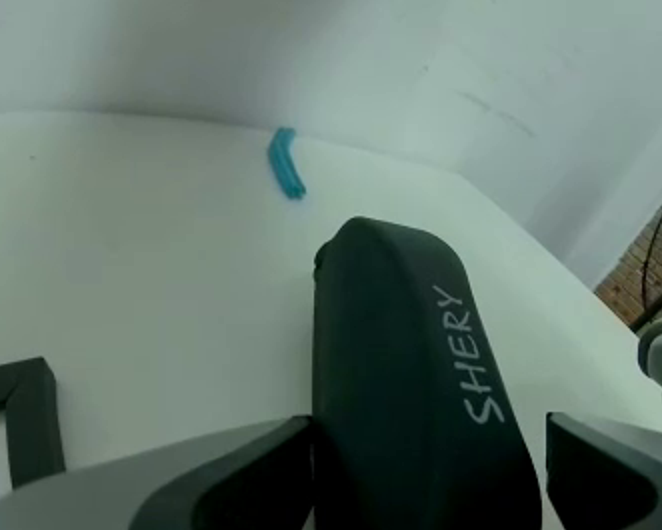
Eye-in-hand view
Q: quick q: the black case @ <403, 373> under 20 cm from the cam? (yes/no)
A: yes
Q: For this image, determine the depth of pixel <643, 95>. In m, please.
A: 0.558
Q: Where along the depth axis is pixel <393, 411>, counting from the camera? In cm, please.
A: 9.3
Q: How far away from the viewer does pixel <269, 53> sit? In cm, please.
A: 29.8
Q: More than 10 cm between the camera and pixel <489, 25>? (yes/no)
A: yes
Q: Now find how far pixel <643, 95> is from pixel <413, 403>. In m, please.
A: 1.203
